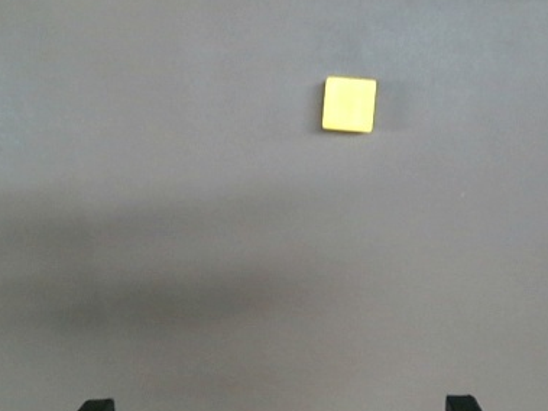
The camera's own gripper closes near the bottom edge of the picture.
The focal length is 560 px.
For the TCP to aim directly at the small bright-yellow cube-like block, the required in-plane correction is 4 centimeters to the right and 11 centimeters up.
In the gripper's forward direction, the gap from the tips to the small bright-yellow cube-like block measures 41 centimeters.
